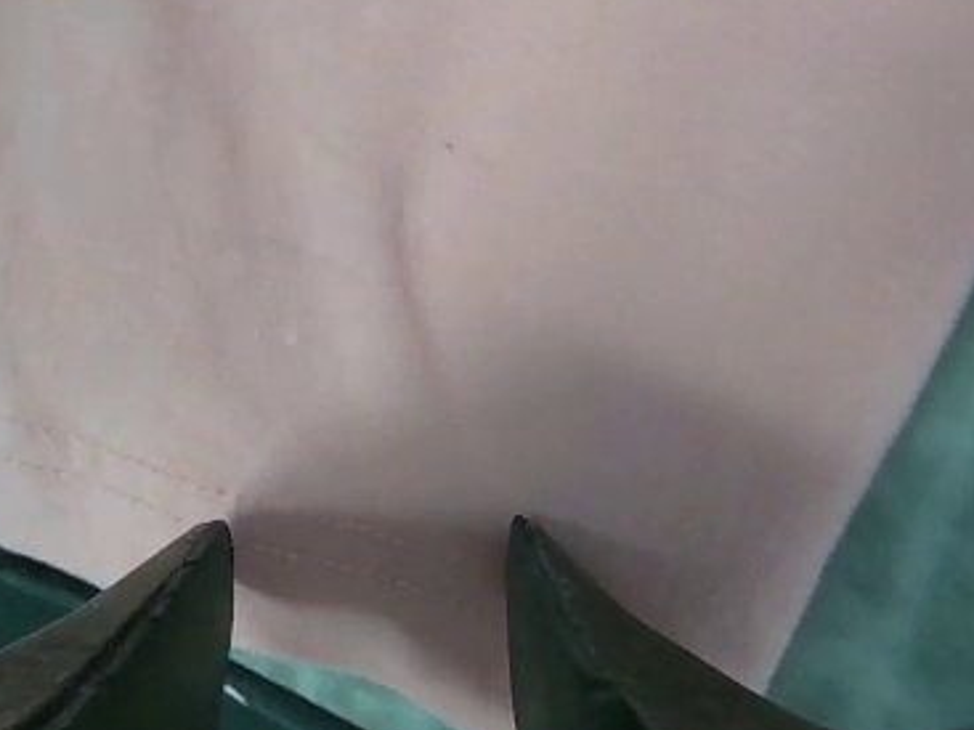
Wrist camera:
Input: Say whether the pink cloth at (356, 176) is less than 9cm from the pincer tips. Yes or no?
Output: yes
